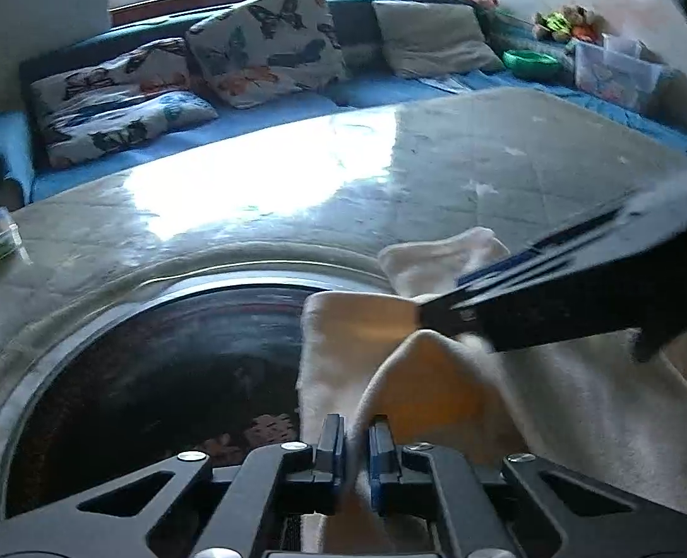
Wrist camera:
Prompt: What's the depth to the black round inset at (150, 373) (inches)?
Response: Roughly 8.8 inches.

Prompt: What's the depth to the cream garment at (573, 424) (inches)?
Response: Roughly 6.0 inches.

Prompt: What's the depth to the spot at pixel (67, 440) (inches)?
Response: Roughly 7.4 inches.

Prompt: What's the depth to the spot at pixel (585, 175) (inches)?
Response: Roughly 15.6 inches.

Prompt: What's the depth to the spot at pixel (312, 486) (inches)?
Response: Roughly 3.6 inches.

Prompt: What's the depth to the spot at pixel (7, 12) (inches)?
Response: Roughly 49.9 inches.

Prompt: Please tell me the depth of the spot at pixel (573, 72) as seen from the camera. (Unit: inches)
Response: Its depth is about 73.9 inches.

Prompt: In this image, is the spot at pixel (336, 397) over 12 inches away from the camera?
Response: no

